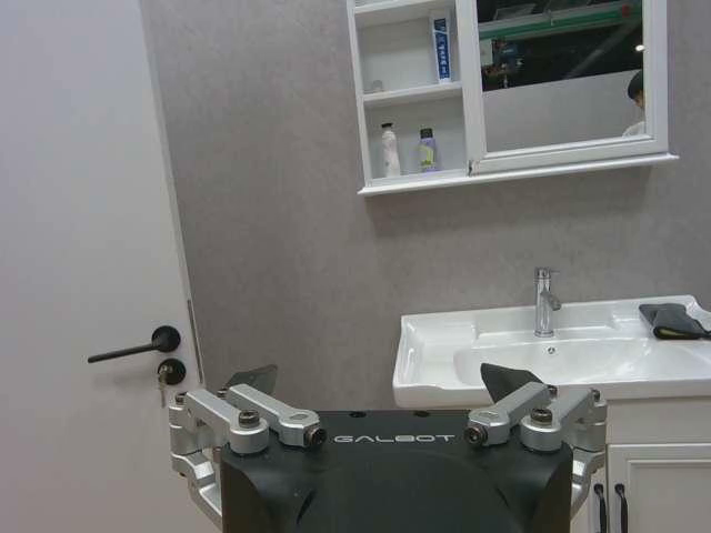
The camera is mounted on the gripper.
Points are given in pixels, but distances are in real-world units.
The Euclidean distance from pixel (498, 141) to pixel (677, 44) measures 0.122 meters.
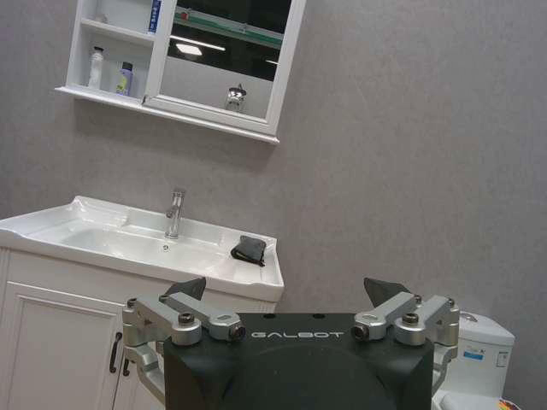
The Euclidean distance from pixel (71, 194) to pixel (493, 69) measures 1.730 meters.
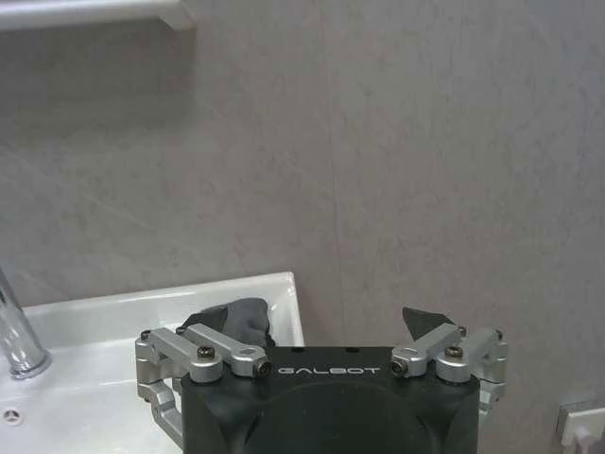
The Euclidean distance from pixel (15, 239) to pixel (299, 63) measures 0.484 meters.
